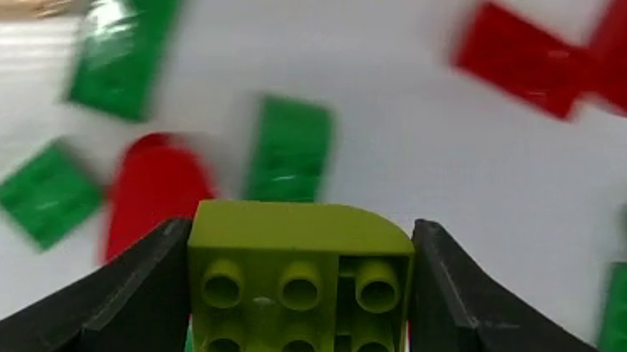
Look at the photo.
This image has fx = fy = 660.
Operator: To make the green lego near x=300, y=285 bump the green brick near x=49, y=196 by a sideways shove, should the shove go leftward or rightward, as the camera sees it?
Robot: leftward
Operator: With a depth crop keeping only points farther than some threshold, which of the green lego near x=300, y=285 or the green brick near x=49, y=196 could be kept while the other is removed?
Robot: the green brick
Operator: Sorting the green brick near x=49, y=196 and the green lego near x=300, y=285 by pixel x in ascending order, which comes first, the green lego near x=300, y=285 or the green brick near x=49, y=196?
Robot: the green brick
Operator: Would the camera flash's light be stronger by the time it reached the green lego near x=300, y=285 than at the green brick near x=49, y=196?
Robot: yes
